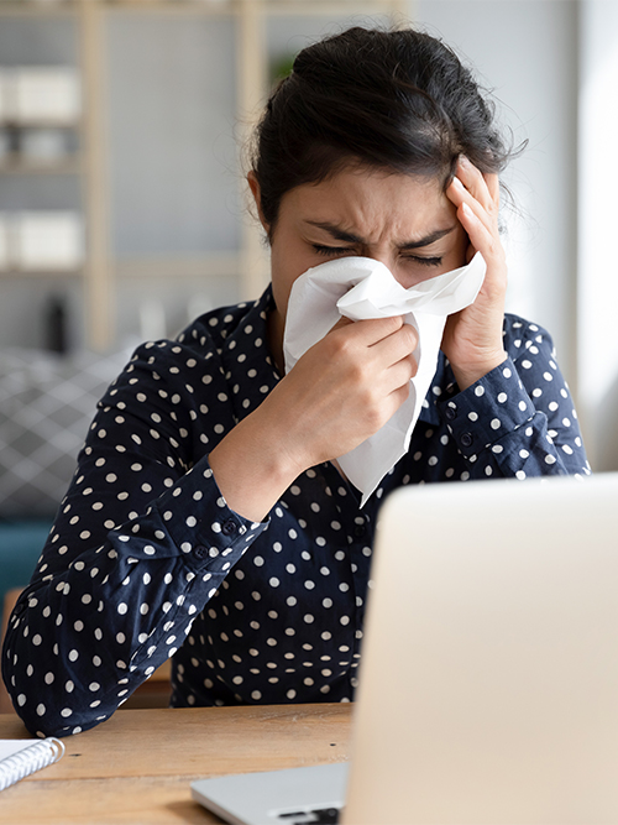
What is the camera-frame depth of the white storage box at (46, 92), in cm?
453.5
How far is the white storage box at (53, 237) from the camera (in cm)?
461.7
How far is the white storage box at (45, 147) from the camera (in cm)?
459.4
